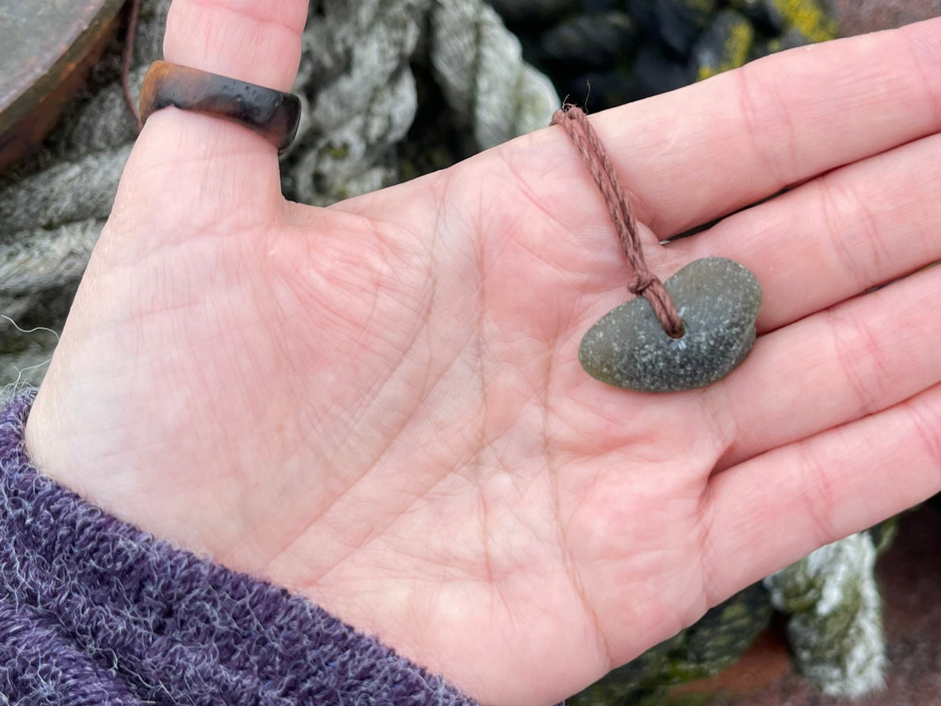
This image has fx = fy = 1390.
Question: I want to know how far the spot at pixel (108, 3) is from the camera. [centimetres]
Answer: 19.1 centimetres

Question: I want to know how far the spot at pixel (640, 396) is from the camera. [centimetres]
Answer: 20.1 centimetres

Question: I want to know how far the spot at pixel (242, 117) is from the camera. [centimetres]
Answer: 18.4 centimetres

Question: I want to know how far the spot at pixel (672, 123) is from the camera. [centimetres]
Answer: 20.2 centimetres

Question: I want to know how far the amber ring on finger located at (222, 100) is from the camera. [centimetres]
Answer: 18.2 centimetres

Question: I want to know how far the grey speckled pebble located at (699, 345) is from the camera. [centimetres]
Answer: 19.8 centimetres

